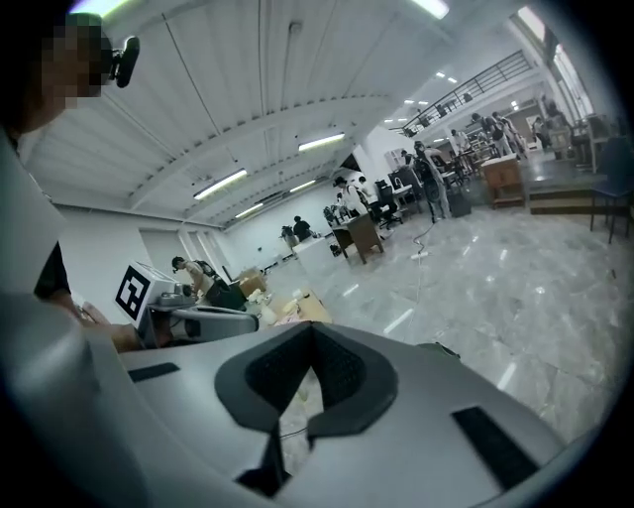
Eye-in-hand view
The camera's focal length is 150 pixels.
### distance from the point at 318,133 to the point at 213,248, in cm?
~454.9 cm

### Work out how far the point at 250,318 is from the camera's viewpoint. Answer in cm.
~17.2 cm

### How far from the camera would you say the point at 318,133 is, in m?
~3.058 m

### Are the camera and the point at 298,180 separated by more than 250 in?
No

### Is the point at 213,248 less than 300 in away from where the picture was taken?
Yes

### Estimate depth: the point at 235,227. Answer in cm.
~448.7 cm

